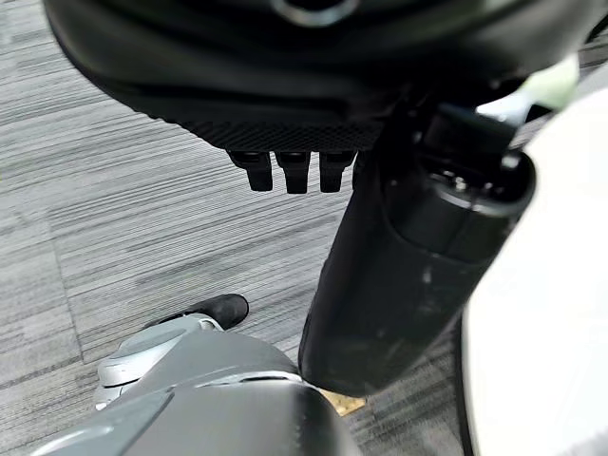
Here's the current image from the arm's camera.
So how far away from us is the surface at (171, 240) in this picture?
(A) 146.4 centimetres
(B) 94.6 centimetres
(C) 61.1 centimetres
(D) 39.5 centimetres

C

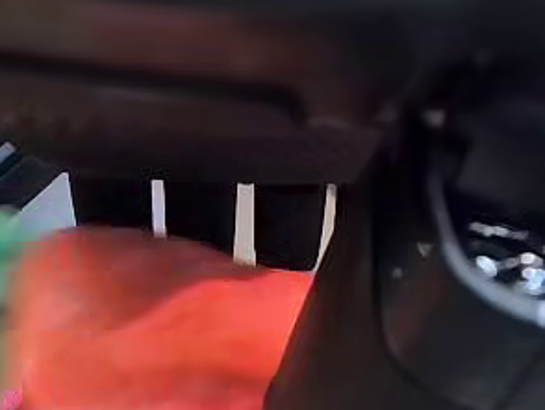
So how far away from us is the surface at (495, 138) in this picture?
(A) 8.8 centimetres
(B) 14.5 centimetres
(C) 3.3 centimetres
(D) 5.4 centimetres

D

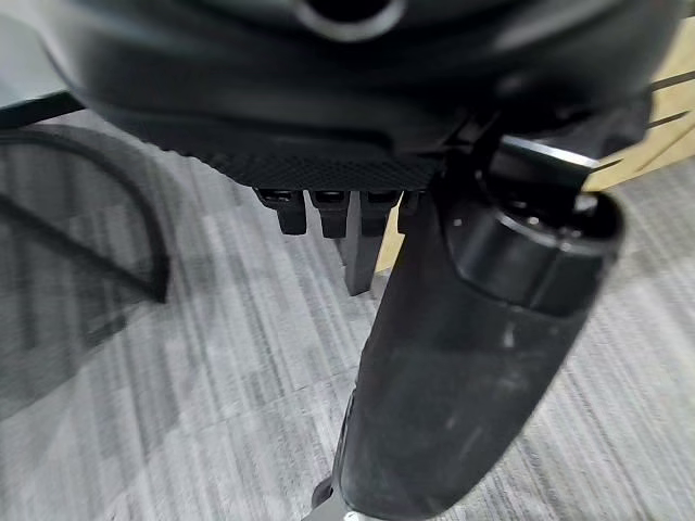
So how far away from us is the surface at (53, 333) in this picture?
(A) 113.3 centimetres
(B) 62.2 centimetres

B

